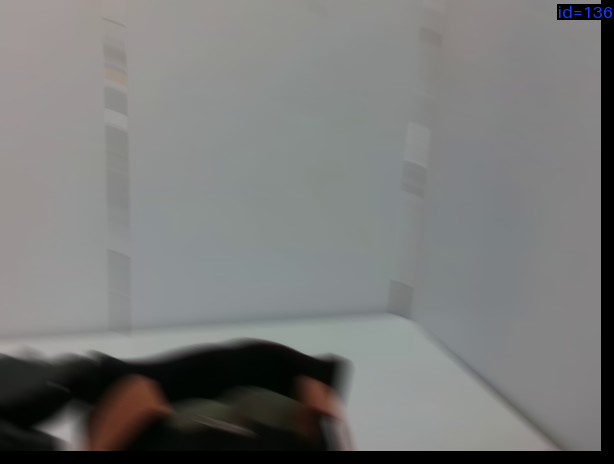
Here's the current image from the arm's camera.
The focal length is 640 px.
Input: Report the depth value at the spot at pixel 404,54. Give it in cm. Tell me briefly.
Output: Close to 85.6 centimeters.
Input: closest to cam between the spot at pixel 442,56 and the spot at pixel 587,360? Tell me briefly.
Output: Should be the spot at pixel 587,360.
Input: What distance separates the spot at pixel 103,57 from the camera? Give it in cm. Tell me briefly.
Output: Maybe 74.5 centimeters.
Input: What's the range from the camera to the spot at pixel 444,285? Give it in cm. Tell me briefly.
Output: Roughly 85.9 centimeters from the viewpoint.
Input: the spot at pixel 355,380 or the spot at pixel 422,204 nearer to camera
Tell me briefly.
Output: It looks like the spot at pixel 355,380 is nearer.
